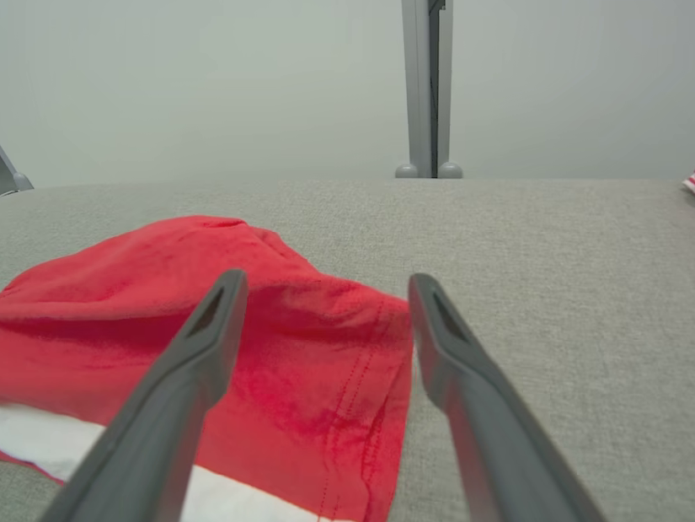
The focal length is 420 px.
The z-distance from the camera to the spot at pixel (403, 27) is 58.1cm.
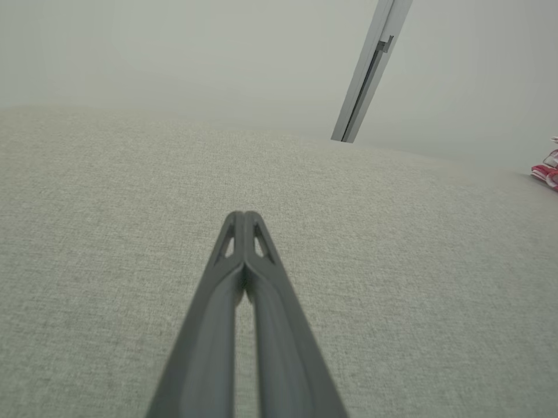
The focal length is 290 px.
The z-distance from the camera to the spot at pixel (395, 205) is 30.8cm.
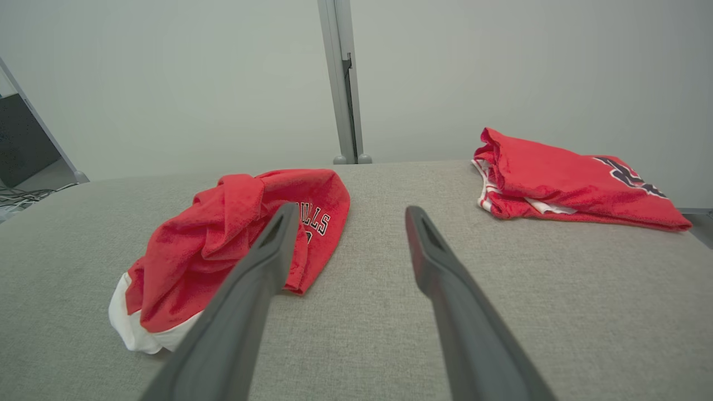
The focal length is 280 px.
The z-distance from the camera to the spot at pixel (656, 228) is 28.2cm.
